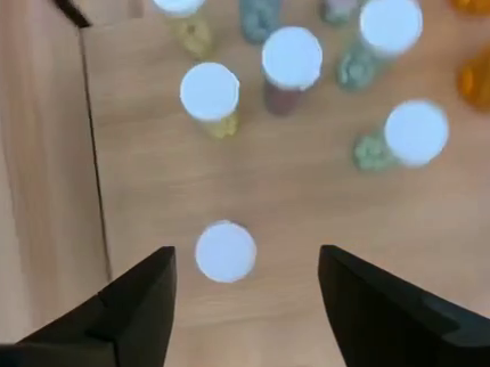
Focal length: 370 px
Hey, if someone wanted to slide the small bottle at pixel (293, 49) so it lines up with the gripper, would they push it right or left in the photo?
Left.
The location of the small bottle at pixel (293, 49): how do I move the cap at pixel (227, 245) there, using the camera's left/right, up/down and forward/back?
Right 29 mm, then up 86 mm, then forward 1 mm.
